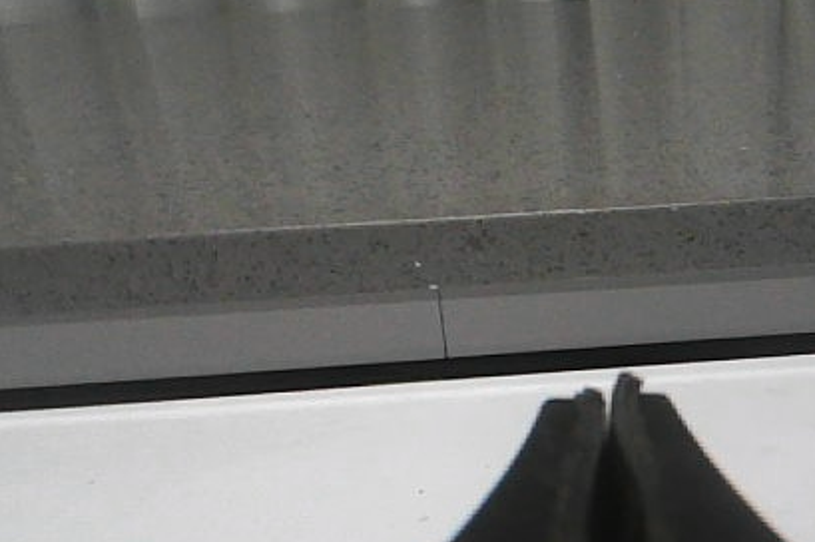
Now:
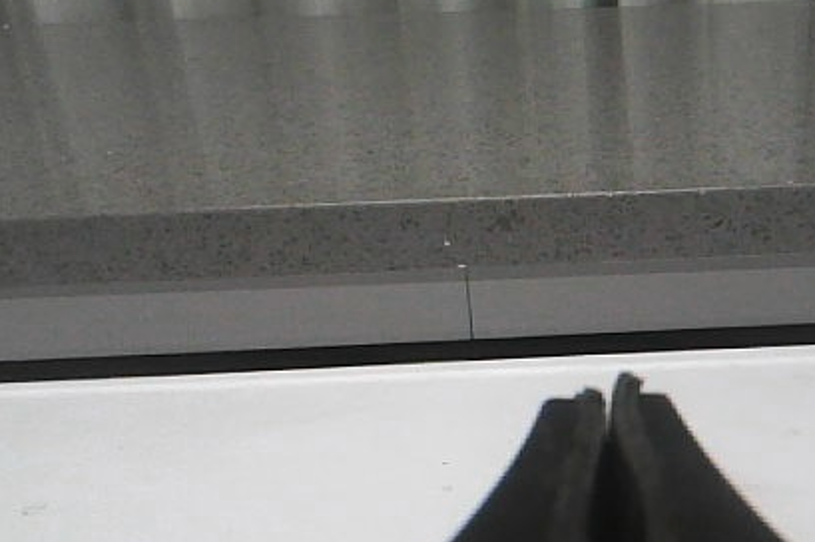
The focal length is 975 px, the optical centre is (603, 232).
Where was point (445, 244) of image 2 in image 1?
[415, 265]
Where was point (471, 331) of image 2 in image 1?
[443, 351]
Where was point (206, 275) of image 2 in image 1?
[172, 302]
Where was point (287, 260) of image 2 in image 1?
[255, 284]
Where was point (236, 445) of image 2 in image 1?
[207, 476]
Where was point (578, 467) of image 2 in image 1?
on the gripper
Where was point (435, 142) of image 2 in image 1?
[404, 156]
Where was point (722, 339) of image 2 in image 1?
[697, 350]
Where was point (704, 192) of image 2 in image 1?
[676, 208]
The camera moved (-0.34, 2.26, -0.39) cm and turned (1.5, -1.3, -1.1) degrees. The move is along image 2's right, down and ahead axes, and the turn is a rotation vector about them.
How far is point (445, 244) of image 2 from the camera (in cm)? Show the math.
Match in image 1: (415, 265)
Lens distortion: small
With the camera's turn undone = (415, 265) rotated by (-1.5, 1.3, 1.1) degrees = (437, 287)
Disparity in y = 287 - 244 = 43 px
Pixels from centre = 287 - 232 = 55 px
Depth = (focal length * move down - pixels from centre * move ahead) / disparity = (975 * 2.26 - 55 * (-0.39)) / 43 = (2203.5 - (-21.45)) / 43 = 2224.95 / 43 = 51.7 cm
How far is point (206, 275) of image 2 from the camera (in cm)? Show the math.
Match in image 1: (172, 302)
Lens distortion: small
With the camera's turn undone = (172, 302) rotated by (-1.5, 1.3, 1.1) degrees = (196, 319)
Disparity in y = 319 - 275 = 44 px
Pixels from centre = 319 - 232 = 87 px
Depth = (focal length * move down - pixels from centre * move ahead) / disparity = (975 * 2.26 - 87 * (-0.39)) / 44 = (2203.5 - (-33.93)) / 44 = 2237.43 / 44 = 50.9 cm
